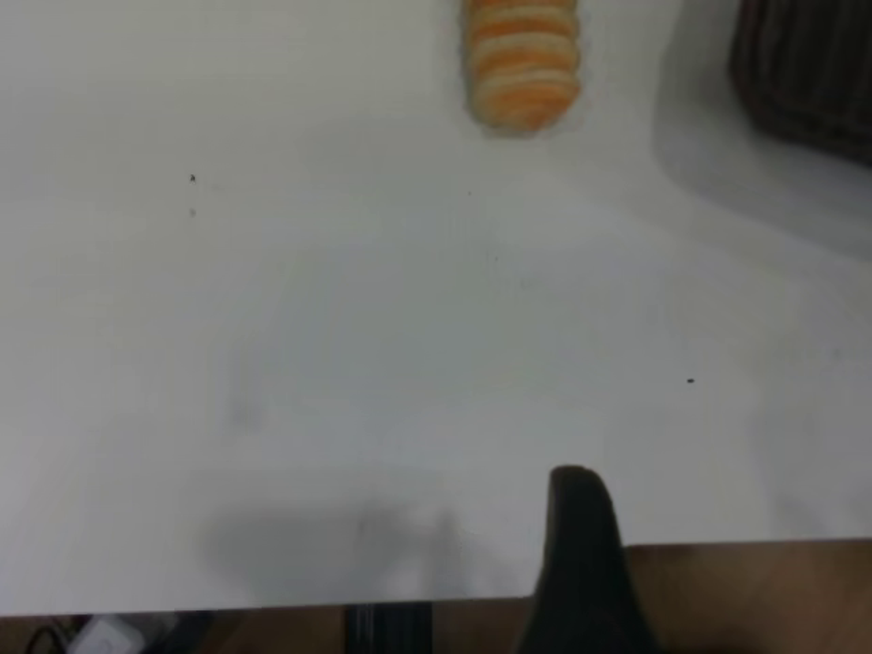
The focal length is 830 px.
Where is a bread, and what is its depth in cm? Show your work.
Pixel: (521, 61)
Edge pixels: (463, 66), (579, 66)
Size in pixels = 579 - 463 = 116 px
Actual size ≈ 6.6 cm
Distance from the camera = focal length * actual size / size in pixels = 830 * 6.6 / 116 = 47.2 cm
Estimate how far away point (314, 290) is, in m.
0.459
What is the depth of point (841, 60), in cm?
46.3
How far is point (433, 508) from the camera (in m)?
0.443
